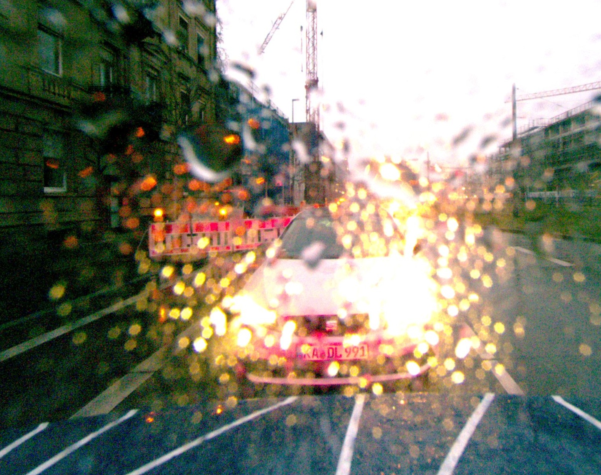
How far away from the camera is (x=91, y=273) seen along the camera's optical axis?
9.98 meters

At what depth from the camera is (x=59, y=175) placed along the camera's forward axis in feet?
44.1

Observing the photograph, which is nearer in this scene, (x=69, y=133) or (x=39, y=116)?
(x=39, y=116)

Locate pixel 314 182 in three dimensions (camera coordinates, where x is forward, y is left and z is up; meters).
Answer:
(35.85, -1.70, 5.38)

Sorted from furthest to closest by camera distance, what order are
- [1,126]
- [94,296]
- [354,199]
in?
[354,199] > [1,126] > [94,296]

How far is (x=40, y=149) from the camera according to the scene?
12.4 metres

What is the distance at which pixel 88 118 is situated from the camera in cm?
1370

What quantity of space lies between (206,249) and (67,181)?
4.96m

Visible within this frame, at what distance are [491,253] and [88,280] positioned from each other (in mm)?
9694

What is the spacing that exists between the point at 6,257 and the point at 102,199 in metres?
5.07

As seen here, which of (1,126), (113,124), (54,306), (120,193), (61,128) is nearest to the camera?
(54,306)

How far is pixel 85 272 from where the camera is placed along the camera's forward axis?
10.1 metres

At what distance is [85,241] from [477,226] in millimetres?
15298

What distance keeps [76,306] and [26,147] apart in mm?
6912

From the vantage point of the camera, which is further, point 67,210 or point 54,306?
point 67,210

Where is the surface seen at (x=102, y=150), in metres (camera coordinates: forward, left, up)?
(14.74, 6.81, 3.23)

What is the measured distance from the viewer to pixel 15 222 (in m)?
11.6

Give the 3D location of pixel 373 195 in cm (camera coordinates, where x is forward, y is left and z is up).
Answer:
(1865, -384, 214)

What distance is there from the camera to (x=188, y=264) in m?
11.2

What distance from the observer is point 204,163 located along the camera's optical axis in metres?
23.2

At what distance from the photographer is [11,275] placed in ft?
31.1

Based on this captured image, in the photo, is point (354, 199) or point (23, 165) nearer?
point (23, 165)

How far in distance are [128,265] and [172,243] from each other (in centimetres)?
115
